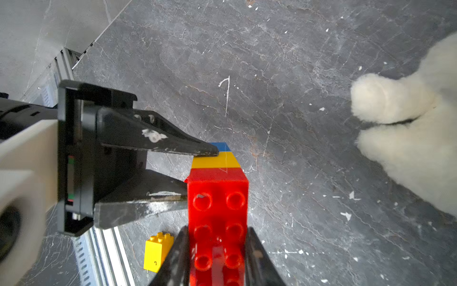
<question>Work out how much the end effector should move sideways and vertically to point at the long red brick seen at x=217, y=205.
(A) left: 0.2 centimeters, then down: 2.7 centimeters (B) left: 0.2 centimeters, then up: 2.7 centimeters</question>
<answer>(B)</answer>
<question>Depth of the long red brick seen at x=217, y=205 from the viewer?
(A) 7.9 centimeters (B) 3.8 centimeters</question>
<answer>(A)</answer>
